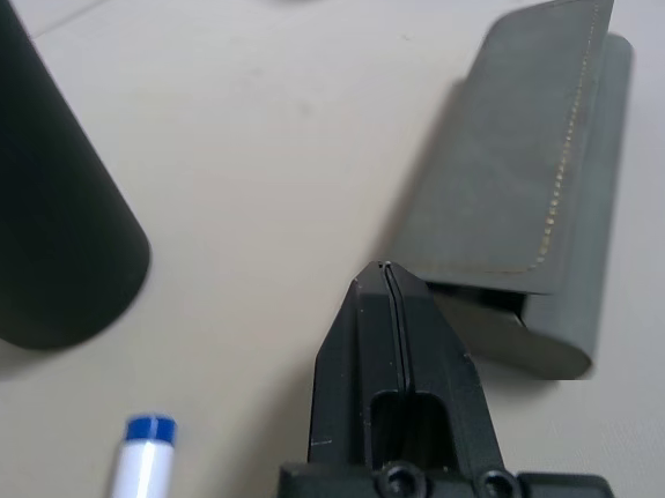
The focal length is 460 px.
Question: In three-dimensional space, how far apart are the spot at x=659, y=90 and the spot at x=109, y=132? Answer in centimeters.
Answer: 27.5 cm.

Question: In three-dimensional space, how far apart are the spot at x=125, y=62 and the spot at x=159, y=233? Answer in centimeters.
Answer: 15.1 cm.

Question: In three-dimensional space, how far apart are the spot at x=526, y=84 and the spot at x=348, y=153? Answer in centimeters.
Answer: 7.9 cm.

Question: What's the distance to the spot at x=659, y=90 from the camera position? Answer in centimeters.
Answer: 21.2 cm.

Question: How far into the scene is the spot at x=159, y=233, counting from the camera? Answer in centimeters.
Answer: 19.1 cm.

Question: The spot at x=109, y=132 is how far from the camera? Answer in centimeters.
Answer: 24.2 cm.

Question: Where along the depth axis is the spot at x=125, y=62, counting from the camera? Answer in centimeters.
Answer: 28.2 cm.

